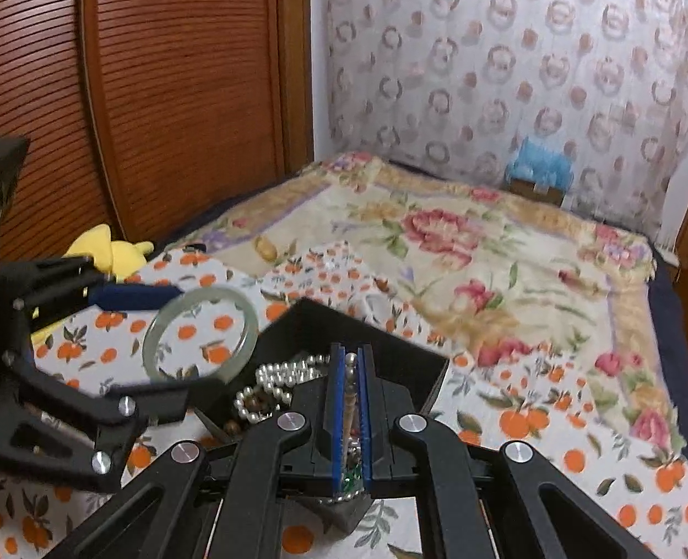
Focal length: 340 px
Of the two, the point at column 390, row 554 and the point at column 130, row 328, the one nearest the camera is the point at column 390, row 554.
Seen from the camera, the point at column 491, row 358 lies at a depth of 594mm.
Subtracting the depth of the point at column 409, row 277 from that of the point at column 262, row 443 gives -750mm.
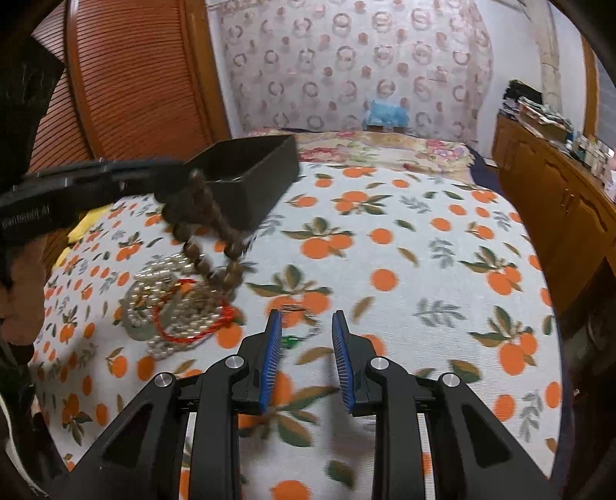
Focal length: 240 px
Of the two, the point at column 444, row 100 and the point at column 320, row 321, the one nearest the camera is the point at column 320, row 321.
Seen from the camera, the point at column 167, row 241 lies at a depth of 243mm.
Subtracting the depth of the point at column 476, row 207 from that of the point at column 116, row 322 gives -49mm.
